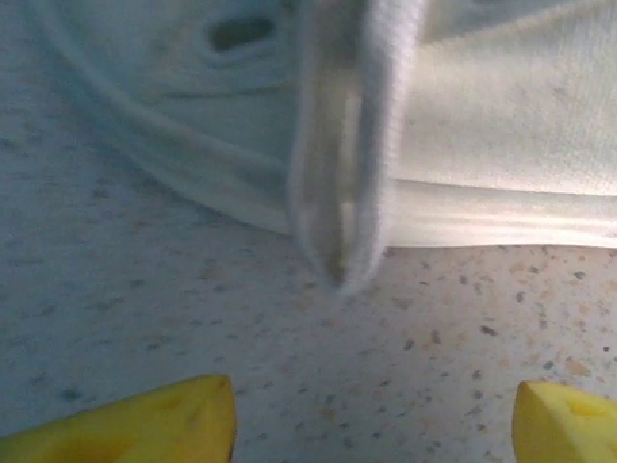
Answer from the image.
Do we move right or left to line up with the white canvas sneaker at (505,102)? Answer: Right.
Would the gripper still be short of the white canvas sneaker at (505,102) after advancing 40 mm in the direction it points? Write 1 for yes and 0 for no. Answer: 0
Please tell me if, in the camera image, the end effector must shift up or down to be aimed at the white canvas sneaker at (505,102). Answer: Up.
